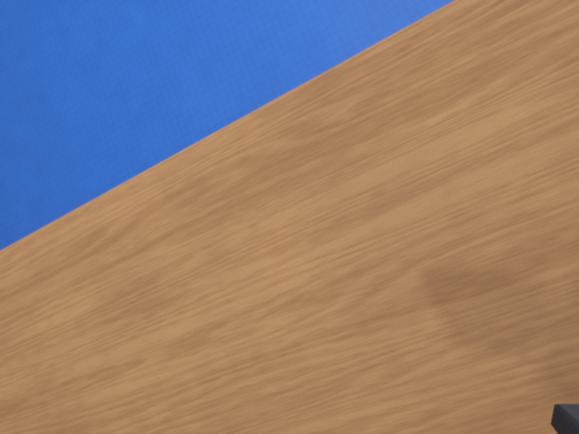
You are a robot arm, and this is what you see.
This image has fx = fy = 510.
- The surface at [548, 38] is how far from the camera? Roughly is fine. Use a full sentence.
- Looking through the camera, the surface at [548, 38] is about 20 cm away.
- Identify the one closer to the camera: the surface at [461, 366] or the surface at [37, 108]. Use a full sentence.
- Out of the surface at [461, 366] and the surface at [37, 108], closest to the camera is the surface at [461, 366].
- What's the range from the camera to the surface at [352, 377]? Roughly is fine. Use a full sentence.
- From the lens, the surface at [352, 377] is about 22 cm away.
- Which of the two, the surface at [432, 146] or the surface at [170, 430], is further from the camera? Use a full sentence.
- Comparing how far the surface at [432, 146] and the surface at [170, 430] are from the camera, the farther is the surface at [170, 430].
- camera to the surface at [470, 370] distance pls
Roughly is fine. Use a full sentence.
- In camera coordinates, the surface at [470, 370] has a depth of 20 cm.
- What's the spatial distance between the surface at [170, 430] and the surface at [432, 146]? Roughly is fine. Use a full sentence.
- The actual distance between the surface at [170, 430] and the surface at [432, 146] is close to 19 cm.
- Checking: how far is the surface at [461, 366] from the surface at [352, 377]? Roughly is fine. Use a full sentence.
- The direct distance between the surface at [461, 366] and the surface at [352, 377] works out to 5 cm.
